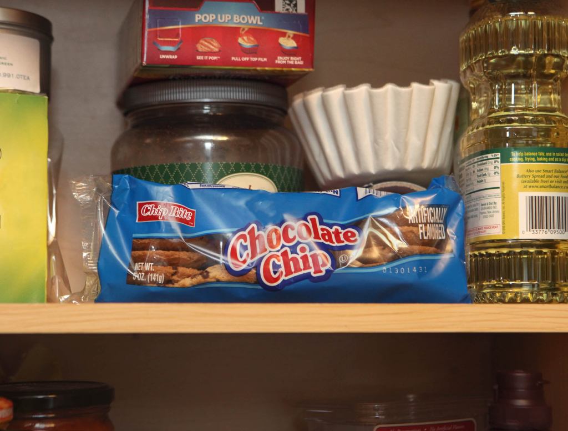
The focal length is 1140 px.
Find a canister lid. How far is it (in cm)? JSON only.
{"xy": [204, 93], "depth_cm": 81.2}
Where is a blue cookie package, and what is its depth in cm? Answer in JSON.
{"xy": [273, 243], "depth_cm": 74.1}
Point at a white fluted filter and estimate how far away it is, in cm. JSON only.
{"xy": [377, 132], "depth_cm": 82.2}
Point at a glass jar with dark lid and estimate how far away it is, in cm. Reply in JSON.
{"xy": [210, 135], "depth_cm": 81.6}
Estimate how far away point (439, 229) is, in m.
0.761
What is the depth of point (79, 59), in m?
0.926
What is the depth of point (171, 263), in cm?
73.3
